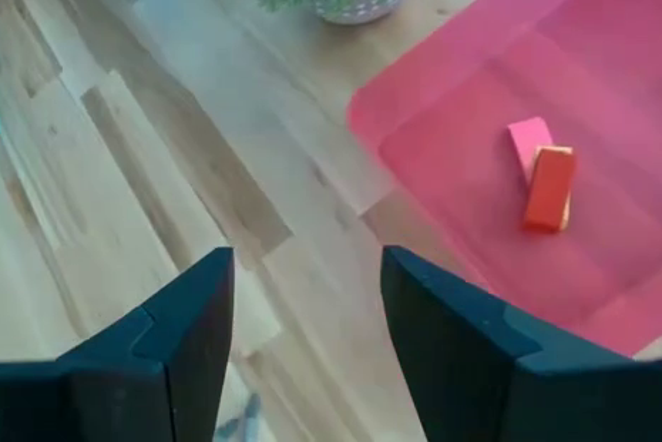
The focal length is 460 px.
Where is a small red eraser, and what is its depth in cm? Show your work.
Pixel: (555, 163)
Endpoints: (542, 230), (557, 152)
Size in pixels = √((557 - 542)² + (230 - 152)²) = 79 px
Real size ≈ 4.7 cm
Depth = focal length · real size / size in pixels = 460 · 4.7 / 79 = 27.4 cm
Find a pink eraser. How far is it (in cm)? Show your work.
Pixel: (531, 134)
Endpoints: (516, 154), (551, 142)
Size in pixels = √((551 - 516)² + (154 - 142)²) = 37 px
Real size ≈ 2.3 cm
Depth = focal length · real size / size in pixels = 460 · 2.3 / 37 = 28.6 cm
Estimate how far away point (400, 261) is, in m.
0.095
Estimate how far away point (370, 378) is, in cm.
29.3
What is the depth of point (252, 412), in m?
0.307
